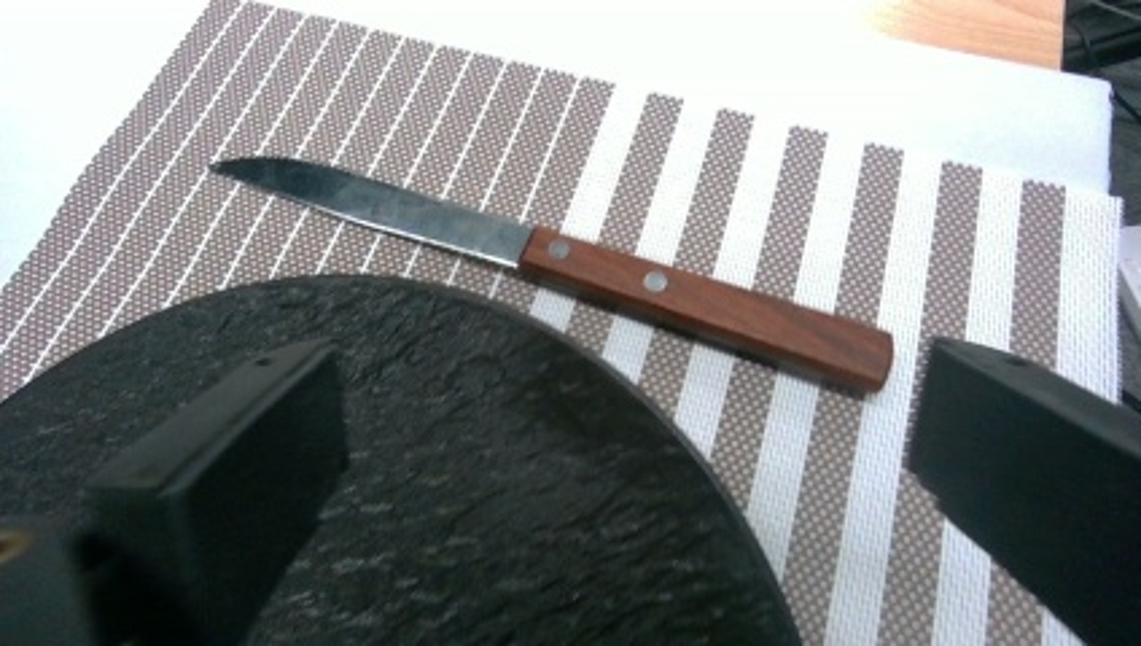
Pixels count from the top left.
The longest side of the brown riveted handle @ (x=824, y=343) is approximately 10 centimetres.
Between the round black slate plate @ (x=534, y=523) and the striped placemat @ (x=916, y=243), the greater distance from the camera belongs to the striped placemat.
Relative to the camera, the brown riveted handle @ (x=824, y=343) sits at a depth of 14 centimetres.
